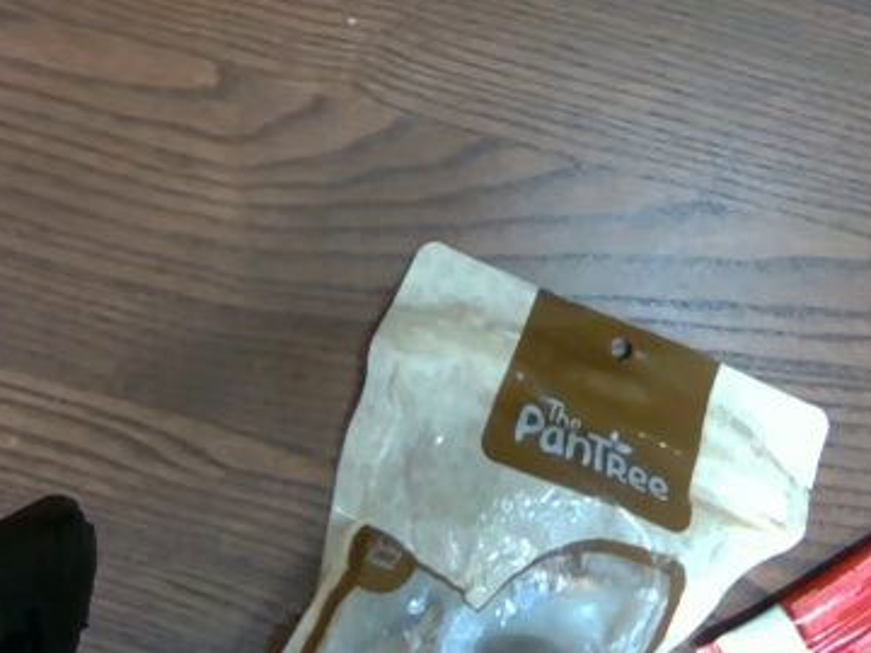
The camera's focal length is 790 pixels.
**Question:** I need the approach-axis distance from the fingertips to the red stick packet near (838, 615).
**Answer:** About 0.116 m along the axis.

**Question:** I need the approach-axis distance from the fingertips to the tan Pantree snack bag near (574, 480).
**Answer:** About 0.120 m along the axis.

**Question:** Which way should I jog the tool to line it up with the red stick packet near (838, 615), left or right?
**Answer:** Right, I think.

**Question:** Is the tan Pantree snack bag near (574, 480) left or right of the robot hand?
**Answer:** My answer: right.

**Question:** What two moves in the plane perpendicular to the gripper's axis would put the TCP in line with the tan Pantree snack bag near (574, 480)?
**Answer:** Move 0.024 m right and 0.095 m down.

